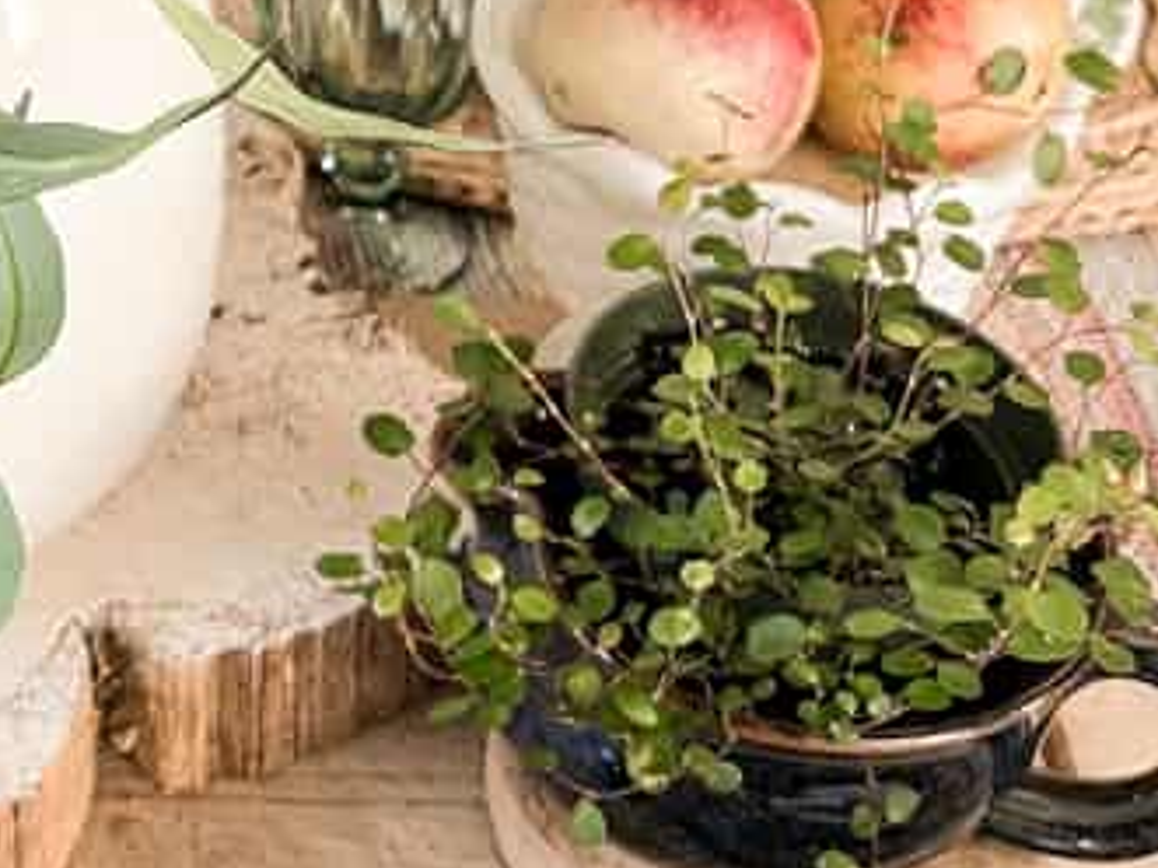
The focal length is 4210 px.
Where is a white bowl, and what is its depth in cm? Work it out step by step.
Pixel: (638, 187)
Edges: (498, 124), (995, 243)
Size in pixels = sqrt((995 - 498)^2 + (243 - 124)^2) = 511 px
True size ≈ 13.4 cm
Distance from the camera = focal length * true size / size in pixels = 4210 * 13.4 / 511 = 110.4 cm
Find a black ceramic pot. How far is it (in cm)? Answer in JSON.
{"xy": [911, 757], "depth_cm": 89.6}
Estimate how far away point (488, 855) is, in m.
0.98
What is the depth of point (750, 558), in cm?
92.2
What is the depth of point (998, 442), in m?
0.96
